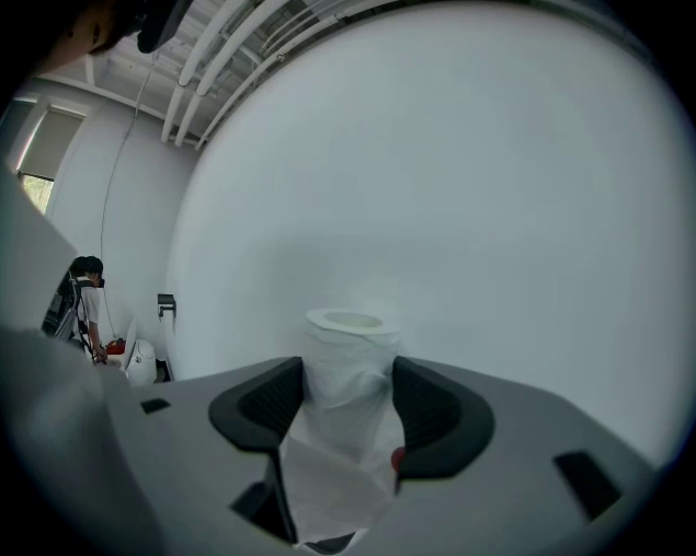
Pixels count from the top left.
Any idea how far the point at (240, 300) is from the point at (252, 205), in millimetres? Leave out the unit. 164
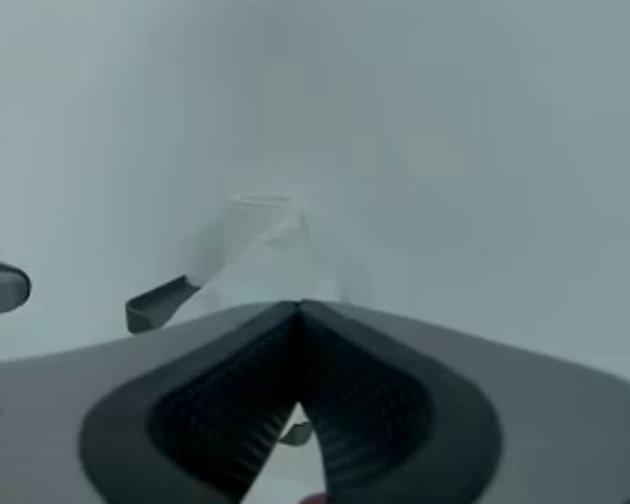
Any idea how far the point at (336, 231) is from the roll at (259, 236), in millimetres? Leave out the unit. 70
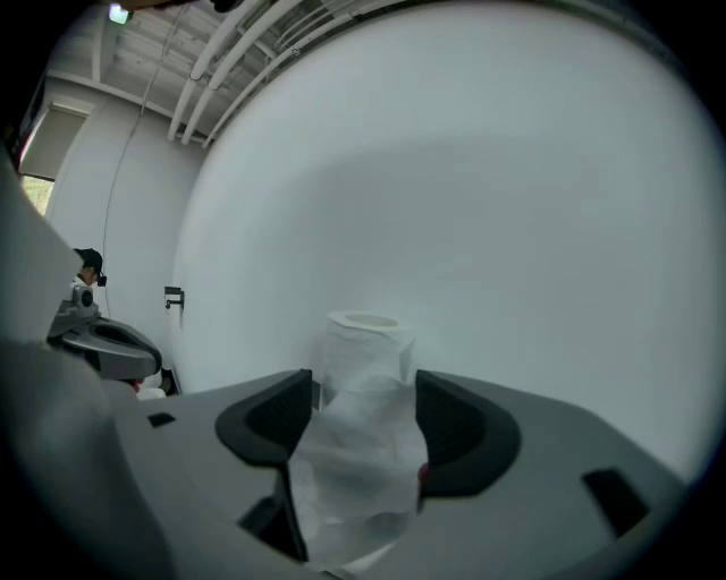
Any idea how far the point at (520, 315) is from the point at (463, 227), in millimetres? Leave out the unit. 86
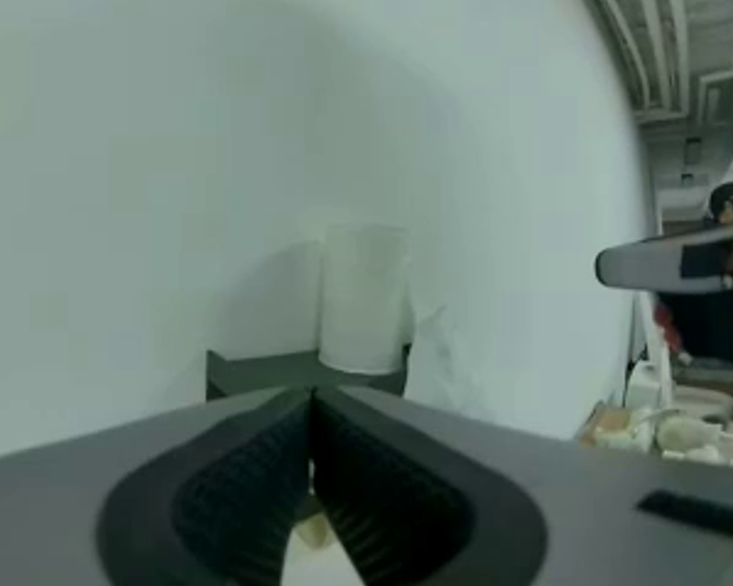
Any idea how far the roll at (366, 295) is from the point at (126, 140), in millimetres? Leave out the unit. 192
